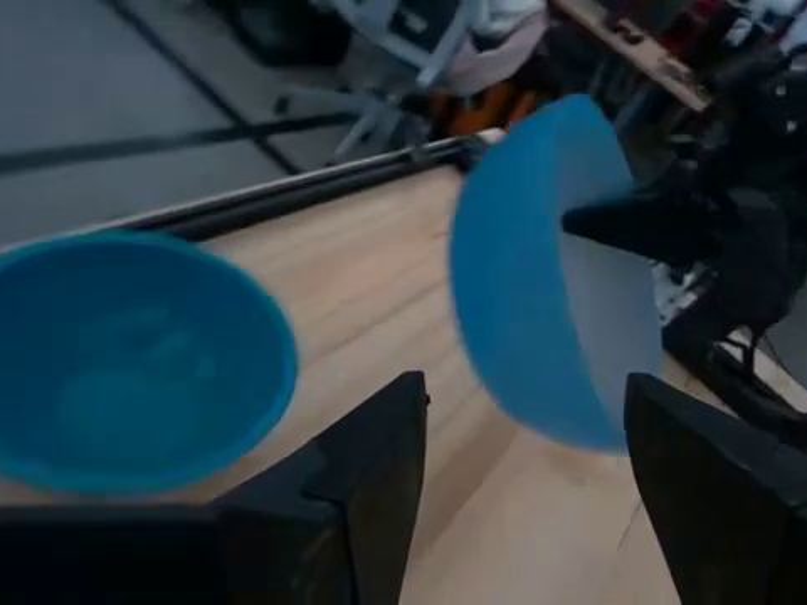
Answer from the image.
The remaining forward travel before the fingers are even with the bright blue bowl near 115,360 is 17.9 cm.
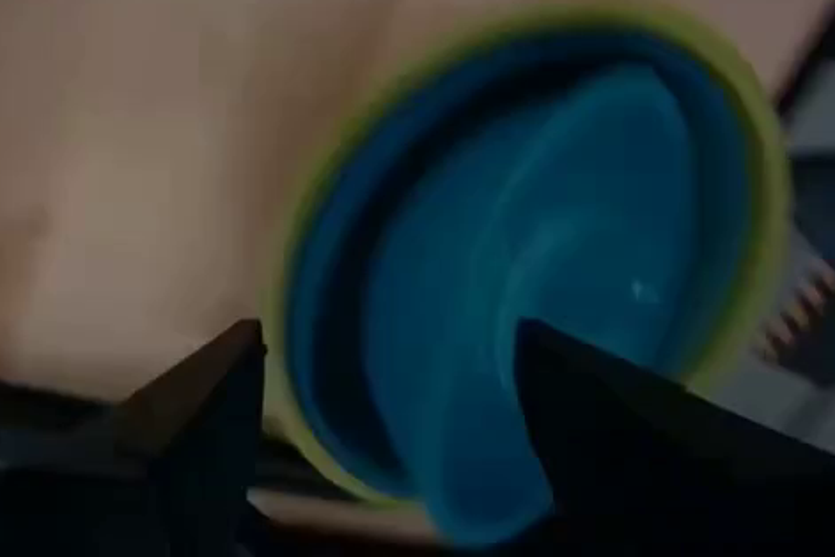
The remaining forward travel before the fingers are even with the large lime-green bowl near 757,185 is 9.1 cm.
